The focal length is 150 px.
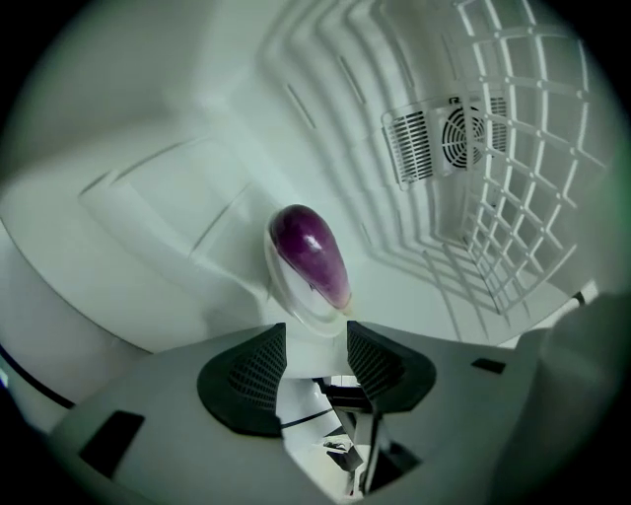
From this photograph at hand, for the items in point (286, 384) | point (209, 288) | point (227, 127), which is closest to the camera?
point (209, 288)

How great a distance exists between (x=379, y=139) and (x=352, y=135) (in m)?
0.032

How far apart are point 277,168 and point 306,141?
1.88 inches

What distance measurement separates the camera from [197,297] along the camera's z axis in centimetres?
7.2

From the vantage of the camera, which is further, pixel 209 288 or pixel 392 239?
pixel 392 239

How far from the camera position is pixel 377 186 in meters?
0.188

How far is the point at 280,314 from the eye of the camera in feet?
0.419

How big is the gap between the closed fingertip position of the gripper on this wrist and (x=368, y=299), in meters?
0.167

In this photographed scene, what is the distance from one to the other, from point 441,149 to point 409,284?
207mm

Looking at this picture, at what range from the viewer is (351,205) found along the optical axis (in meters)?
0.214

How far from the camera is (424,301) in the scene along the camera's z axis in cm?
19.8

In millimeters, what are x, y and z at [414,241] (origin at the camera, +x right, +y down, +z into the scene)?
(185, -17, 255)

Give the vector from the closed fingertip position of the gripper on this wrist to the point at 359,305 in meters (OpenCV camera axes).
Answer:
(0.067, 0.046, 0.142)

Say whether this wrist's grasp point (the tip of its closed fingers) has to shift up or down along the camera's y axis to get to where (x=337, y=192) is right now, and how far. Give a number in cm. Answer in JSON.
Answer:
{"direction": "up", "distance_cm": 13.3}

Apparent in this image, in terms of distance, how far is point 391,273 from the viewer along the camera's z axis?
0.838 ft

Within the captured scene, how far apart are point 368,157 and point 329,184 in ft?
0.198

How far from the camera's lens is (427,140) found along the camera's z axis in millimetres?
130

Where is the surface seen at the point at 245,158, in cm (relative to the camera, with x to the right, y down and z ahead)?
(-8.1, -10.3, 14.3)

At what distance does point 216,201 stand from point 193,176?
0.027m

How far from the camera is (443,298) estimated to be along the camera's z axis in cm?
18.3

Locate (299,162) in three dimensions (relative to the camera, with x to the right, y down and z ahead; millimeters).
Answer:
(-22, -108, 168)

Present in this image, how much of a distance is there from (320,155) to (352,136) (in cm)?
4.3

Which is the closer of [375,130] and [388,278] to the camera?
[375,130]

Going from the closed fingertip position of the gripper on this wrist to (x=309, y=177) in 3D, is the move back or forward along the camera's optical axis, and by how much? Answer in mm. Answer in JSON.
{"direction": "forward", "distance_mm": 72}

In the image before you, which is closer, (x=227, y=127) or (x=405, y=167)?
(x=227, y=127)

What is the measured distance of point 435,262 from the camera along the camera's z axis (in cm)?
22.1

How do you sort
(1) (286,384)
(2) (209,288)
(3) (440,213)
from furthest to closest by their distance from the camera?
(3) (440,213) → (1) (286,384) → (2) (209,288)
